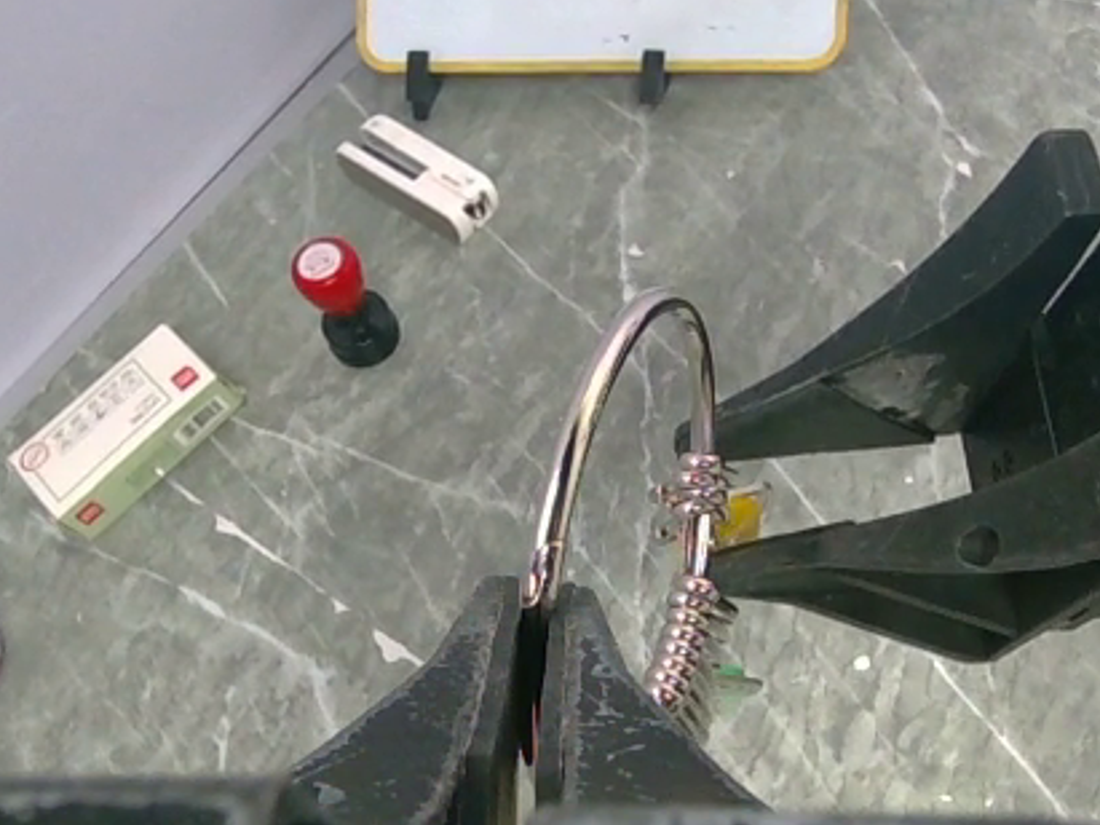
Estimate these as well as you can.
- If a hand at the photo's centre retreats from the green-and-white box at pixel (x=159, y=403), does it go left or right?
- right
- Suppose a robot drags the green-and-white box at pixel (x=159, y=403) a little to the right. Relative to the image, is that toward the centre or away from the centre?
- toward the centre
